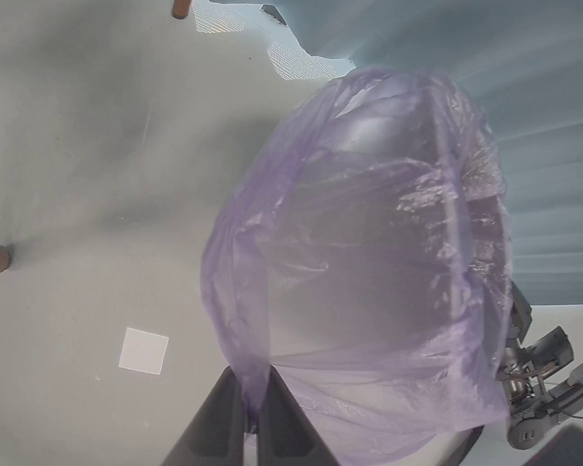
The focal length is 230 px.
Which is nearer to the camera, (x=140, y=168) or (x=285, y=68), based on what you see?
(x=140, y=168)

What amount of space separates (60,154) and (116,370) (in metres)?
0.25

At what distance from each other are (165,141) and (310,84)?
1.018 feet

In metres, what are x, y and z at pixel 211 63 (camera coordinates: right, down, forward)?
(-0.111, -0.262, 0.296)

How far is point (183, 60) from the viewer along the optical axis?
0.27 metres

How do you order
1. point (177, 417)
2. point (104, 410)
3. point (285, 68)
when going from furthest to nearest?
point (285, 68) → point (177, 417) → point (104, 410)

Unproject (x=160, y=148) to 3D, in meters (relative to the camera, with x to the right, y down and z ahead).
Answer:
(-0.153, -0.105, 0.242)

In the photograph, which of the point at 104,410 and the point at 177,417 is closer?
the point at 104,410

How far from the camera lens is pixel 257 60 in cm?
35.0

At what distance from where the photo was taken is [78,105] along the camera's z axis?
0.599 feet

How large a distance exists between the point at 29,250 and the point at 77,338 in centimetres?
10.9

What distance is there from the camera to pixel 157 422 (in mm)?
196

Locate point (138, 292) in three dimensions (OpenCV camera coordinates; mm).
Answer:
(-163, 64, 210)

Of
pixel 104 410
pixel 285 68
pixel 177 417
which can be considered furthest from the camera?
pixel 285 68

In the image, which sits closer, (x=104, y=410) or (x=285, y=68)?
(x=104, y=410)

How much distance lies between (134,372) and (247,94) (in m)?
0.41

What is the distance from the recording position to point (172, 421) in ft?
0.68

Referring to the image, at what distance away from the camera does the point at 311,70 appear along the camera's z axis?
1.410ft

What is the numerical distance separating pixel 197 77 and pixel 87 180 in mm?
210

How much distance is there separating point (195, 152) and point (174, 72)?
130 millimetres

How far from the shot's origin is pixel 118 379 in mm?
180

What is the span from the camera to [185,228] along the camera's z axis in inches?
9.88

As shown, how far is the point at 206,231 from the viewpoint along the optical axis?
26.6 cm
